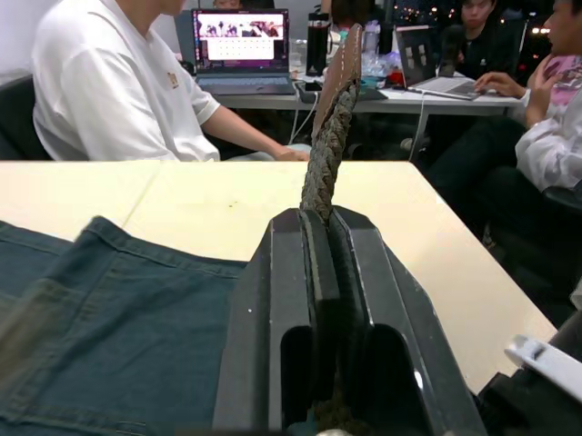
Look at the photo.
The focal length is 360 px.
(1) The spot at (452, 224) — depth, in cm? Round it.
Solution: About 47 cm from the camera.
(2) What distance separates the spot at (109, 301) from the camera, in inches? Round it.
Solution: Somewhere near 12 in.
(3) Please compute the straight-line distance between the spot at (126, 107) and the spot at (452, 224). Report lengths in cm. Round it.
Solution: That's roughly 61 cm.
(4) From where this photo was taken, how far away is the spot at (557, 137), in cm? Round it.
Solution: Close to 108 cm.
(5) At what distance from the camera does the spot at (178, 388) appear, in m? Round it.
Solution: It's roughly 0.24 m from the lens.
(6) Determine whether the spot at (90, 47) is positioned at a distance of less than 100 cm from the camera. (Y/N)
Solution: Y
